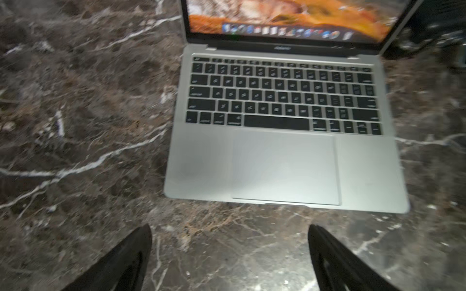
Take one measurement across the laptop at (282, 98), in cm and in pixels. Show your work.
Actual span ≈ 31.2 cm
Edge pixels: (177, 93), (389, 105)
Span in pixels = √((389 - 177)² + (105 - 93)²) = 212 px
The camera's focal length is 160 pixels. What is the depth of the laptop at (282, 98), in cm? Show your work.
Depth = focal length × actual span / span in pixels = 160 × 31.2 / 212 = 23.5 cm
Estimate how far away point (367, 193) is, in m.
0.210
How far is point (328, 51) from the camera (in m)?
0.255
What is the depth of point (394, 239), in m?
0.200
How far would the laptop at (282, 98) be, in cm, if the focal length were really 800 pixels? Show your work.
Depth = focal length × actual span / span in pixels = 800 × 31.2 / 212 = 117.7 cm
